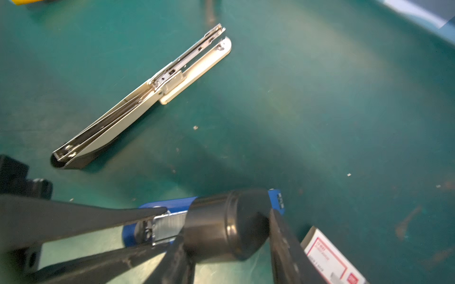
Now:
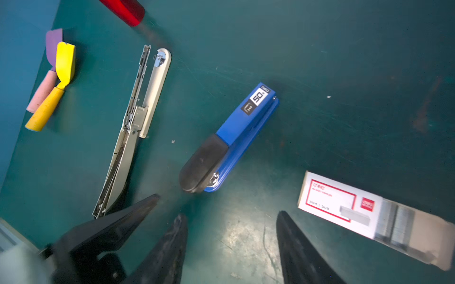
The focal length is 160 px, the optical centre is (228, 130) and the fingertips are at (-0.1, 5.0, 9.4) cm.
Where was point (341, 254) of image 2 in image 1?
out of view
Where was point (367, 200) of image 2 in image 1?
[353, 277]
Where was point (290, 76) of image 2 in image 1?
[327, 140]
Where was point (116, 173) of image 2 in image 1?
[115, 123]
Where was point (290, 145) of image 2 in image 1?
[306, 197]
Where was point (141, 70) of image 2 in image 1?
[201, 42]
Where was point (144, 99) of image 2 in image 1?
[188, 68]
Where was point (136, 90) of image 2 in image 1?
[185, 56]
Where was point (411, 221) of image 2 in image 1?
out of view
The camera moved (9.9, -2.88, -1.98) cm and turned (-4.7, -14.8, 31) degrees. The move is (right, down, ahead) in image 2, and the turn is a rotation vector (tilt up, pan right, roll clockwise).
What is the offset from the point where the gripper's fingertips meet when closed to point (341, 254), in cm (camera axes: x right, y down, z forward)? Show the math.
Match in image 1: out of view, so can't triangulate
Depth ~ 16.6 cm
Right of the camera ~ 11.7 cm
Down from the camera ~ 12.1 cm
From the fingertips = (right, down, depth) - fingertips = (11.7, 12.1, 16.6) - (-0.1, 5.0, 9.4) = (11.8, 7.1, 7.2) cm
Between the fingers? no
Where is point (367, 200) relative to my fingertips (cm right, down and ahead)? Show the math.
Match in image 1: (353, 277)
Lens distortion: small
Corrected for the turn = (353, 277) rotated by (4.7, 14.8, -31) degrees = (508, 182)
Shift in x = 508 - 367 = 141 px
Pixels from centre = 508 - 228 = 280 px
Depth = (focal length * move right - pixels from centre * move ahead) / shift = (160 * 9.9 - 280 * (-1.98)) / 141 = (1584 - (-554.4)) / 141 = 2138.4 / 141 = 15.2 cm
Right of the camera ~ 13.2 cm
Down from the camera ~ 6.3 cm
From the fingertips = (right, down, depth) - fingertips = (13.2, 6.3, 15.2) - (-0.1, 5.0, 9.4) = (13.3, 1.3, 5.8) cm
Between the fingers? no
